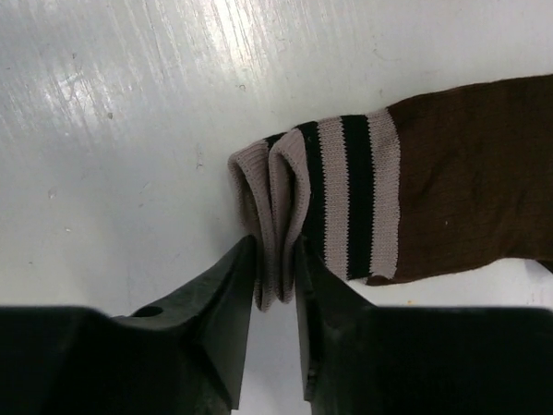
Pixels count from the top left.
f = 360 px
How far away does the surface at (392, 37) sit from the point where this was shot (centimetres)? Round it. Digits only.
14
Range to the surface at (146, 171) (centimetres)? Round it. Digits only.
14
Camera distance of the surface at (427, 257) (centimetres)? Round it. Digits only.
16
What's the z-distance of the surface at (275, 134) from the camera (centimetres)? Round it. Digits only.
14
Compute the depth of the surface at (26, 26) in camera coordinates. (Unit: centimetres) Round it. Digits only.
12
How far back from the lens is the surface at (401, 210) (centimetres)? Round it. Digits only.
15
camera to the surface at (180, 66) distance pls
(Unit: centimetres) Round it. Digits only.
13
